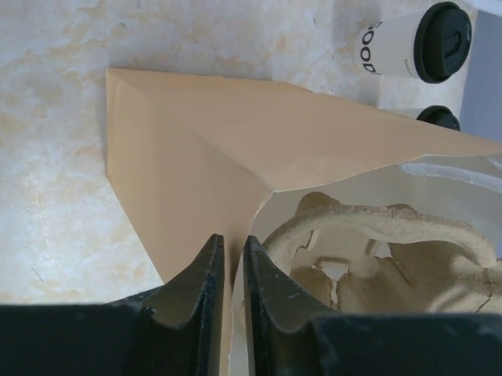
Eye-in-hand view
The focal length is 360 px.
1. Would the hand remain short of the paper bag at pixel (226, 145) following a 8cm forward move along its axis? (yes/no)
No.
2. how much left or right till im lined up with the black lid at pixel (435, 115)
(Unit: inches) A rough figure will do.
right by 10
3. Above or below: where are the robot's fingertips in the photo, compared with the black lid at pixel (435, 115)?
Below.
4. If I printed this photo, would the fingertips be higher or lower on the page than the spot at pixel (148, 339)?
Higher.
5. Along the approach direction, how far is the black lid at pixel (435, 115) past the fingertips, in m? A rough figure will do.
0.28
